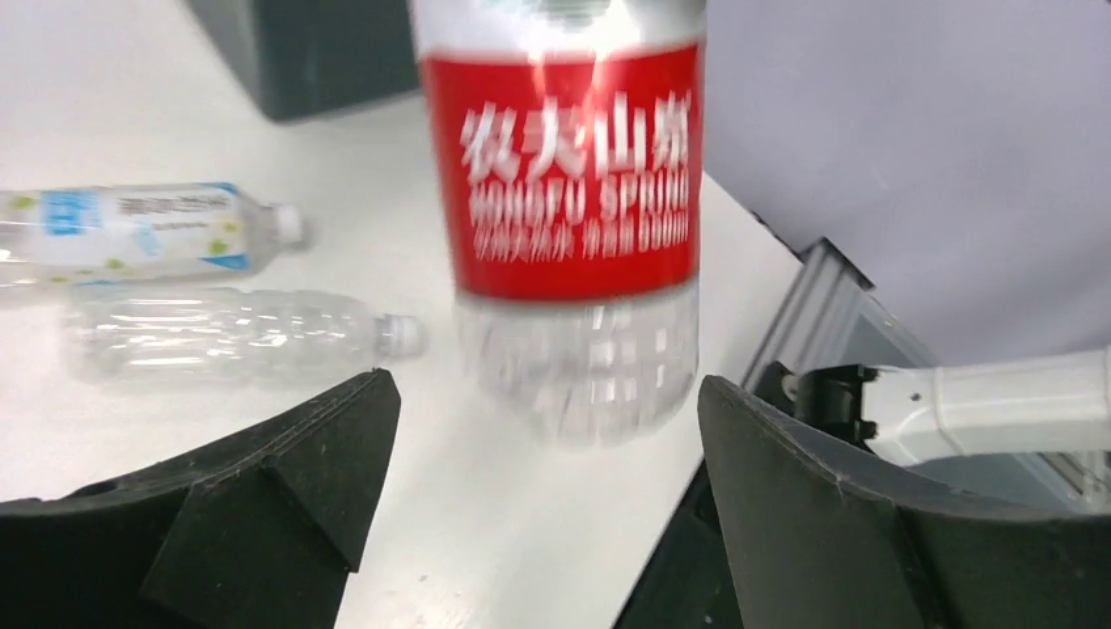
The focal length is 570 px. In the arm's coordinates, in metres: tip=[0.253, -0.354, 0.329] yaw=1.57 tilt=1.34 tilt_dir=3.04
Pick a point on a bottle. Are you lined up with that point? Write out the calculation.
Bottle: pixel (144, 232)
Spot straight below the gripper: (398, 507)
Offset right in the picture ≈ -0.187 m
Offset up in the picture ≈ 0.153 m
Picture right, in the arm's axes = (cos(yaw), sin(yaw)) = (cos(1.57), sin(1.57)) = (0.001, 1.000)
Picture up, in the arm's axes = (-sin(yaw), cos(yaw)) = (-1.000, 0.001)
Move = offset right × picture right + offset up × picture up = -0.187 × (0.001, 1.000) + 0.153 × (-1.000, 0.001) = (-0.153, -0.187) m
New position = tip + move = (0.253, -0.354) + (-0.153, -0.187) = (0.100, -0.541) m
Length of the move = √((-0.153)² + (-0.187)²) = 0.242 m
Lined up (within 0.02 m)? 0.242 ≥ 0.02, so no
